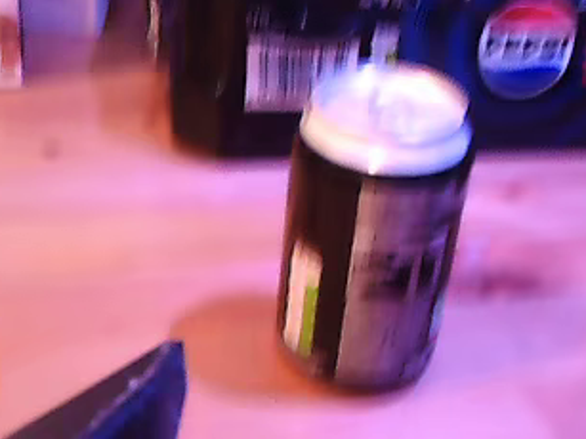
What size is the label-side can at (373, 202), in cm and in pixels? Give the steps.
Real size ≈ 12.2 cm
Edges: (339, 385), (399, 66)
Size in the image = √((399 − 339)² + (385 − 66)²) = 325 px
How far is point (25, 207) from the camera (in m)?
0.41
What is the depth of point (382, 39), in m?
0.46
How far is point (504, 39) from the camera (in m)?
0.49
